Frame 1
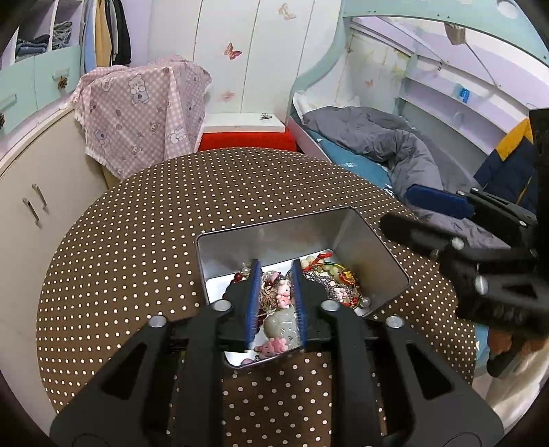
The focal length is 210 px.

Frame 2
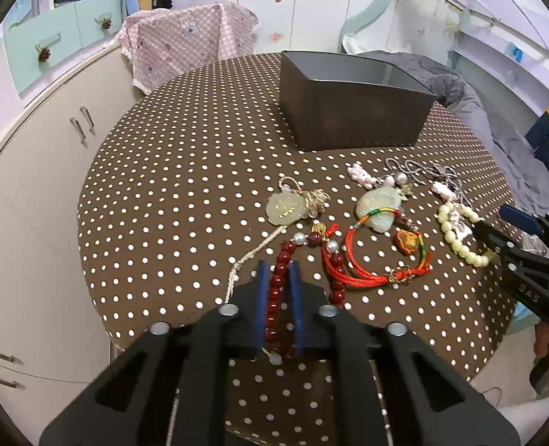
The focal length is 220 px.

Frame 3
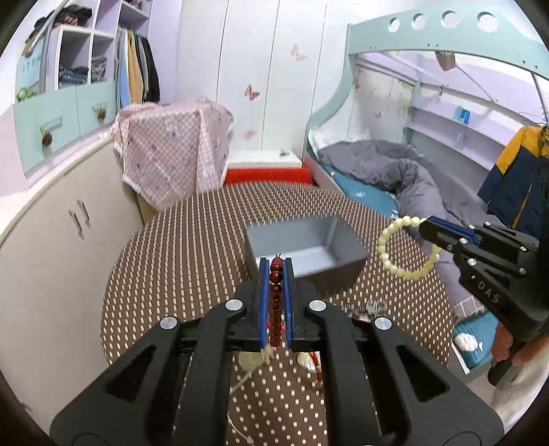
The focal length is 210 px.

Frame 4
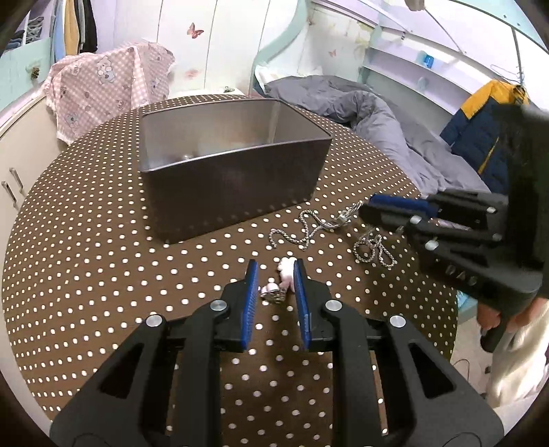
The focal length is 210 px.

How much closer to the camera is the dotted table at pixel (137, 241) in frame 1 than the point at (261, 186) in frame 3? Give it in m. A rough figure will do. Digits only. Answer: 0.31
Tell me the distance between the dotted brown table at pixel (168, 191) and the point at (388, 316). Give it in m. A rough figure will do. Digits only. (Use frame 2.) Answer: 0.17
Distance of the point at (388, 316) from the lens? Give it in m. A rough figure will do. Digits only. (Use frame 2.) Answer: 0.11
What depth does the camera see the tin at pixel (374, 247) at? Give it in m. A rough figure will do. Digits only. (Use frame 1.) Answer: 0.17
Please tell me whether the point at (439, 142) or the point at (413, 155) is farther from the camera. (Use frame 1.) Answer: point at (439, 142)
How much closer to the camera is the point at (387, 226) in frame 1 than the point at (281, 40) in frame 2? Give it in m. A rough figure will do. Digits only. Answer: 1.12
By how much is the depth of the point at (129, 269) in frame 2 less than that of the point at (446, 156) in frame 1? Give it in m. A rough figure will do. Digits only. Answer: 0.88
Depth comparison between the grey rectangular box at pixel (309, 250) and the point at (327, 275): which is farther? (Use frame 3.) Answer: grey rectangular box at pixel (309, 250)
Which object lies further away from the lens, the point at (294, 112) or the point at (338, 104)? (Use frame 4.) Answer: point at (338, 104)
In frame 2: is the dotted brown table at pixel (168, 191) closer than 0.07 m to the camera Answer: No.
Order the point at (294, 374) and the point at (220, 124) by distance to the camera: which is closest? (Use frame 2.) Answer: point at (294, 374)
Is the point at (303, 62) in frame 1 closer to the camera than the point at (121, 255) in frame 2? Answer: No.
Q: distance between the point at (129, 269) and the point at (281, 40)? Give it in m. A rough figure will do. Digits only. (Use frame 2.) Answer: 1.74
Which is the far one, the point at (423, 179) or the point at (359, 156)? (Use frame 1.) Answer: point at (359, 156)
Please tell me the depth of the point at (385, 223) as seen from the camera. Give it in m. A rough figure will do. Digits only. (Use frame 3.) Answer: 0.42
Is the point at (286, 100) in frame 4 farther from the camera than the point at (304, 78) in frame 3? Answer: No.
